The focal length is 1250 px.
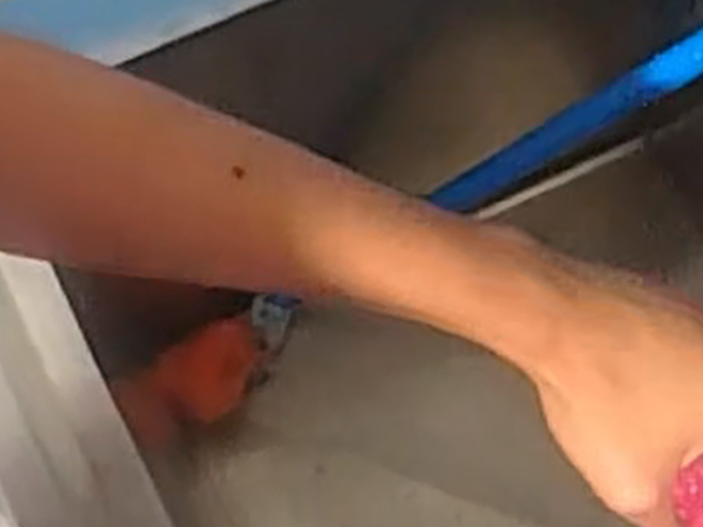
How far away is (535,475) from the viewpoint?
2.840ft

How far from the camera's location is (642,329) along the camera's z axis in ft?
1.399

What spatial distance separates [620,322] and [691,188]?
56.8cm

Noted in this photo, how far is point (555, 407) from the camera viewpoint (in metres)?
0.426

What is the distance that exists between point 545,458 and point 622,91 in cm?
29.3

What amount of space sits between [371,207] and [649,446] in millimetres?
126

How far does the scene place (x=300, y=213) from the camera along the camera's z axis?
409mm

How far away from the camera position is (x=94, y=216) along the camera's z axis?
1.337 feet

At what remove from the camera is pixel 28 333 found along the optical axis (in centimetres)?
56.5

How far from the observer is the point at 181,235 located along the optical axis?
1.346 feet

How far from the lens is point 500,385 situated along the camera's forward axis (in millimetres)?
904

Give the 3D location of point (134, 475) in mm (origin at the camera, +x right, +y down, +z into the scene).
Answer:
(-95, 95, 559)

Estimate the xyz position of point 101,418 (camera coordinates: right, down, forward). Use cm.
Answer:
(-10.9, 7.0, 56.3)

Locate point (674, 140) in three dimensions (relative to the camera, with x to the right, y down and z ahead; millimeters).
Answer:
(251, -95, 957)

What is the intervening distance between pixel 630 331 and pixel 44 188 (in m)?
0.198

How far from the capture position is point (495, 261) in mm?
421

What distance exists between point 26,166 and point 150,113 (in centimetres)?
4.0
